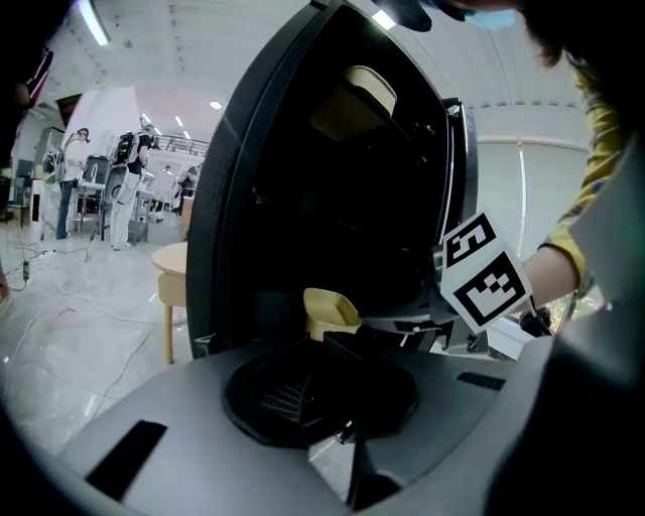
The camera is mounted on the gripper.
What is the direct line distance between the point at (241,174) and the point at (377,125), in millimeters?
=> My estimate is 254 mm.
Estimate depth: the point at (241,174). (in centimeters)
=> Depth: 8.7 cm.
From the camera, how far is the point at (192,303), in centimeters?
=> Somewhere near 8.8 cm.
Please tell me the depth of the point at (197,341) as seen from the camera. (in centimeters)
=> The depth is 9.3 cm.
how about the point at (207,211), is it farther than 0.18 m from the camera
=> no
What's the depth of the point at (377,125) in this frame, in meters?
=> 0.202 m, roughly.
